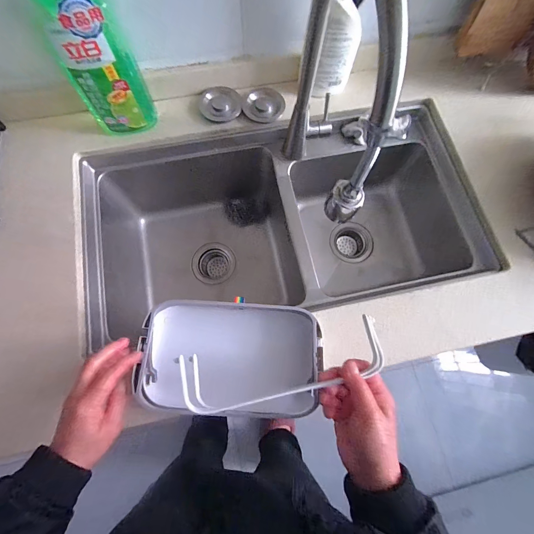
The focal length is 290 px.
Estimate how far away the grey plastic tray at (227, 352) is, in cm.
41.7
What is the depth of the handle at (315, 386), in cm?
34.1
